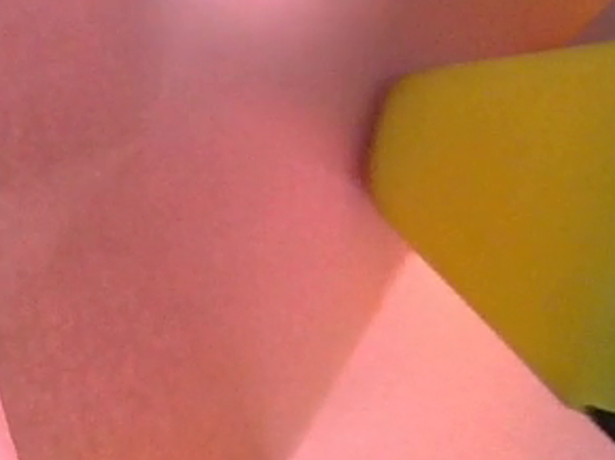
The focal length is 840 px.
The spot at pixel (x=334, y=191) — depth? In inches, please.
I'd estimate 4 in.
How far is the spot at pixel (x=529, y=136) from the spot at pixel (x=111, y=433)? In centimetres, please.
Straight line: 5 cm.
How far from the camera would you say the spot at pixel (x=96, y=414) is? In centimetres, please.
That's 9 cm.
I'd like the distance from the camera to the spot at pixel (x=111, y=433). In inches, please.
4 in, roughly.
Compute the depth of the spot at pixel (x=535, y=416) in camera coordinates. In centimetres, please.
I'd estimate 13 cm.
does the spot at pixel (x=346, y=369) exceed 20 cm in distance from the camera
no
